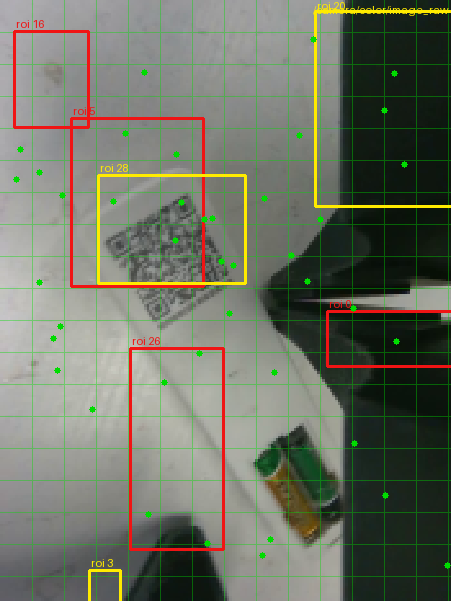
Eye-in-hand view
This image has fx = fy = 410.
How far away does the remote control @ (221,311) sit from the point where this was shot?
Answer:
Around 13.9 centimetres
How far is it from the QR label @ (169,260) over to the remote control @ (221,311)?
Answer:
Around 2.5 centimetres
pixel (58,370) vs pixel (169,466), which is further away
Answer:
Pixel (169,466)
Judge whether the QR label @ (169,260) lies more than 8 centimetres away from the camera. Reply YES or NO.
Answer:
YES
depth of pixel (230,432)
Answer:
Around 14.9 centimetres
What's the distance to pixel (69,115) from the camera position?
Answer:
Around 11.1 centimetres
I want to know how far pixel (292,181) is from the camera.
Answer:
Around 14.6 centimetres
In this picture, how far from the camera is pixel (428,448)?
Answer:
Around 3.0 centimetres
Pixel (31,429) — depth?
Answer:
Around 12.1 centimetres
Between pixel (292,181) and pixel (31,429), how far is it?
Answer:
Around 11.8 centimetres
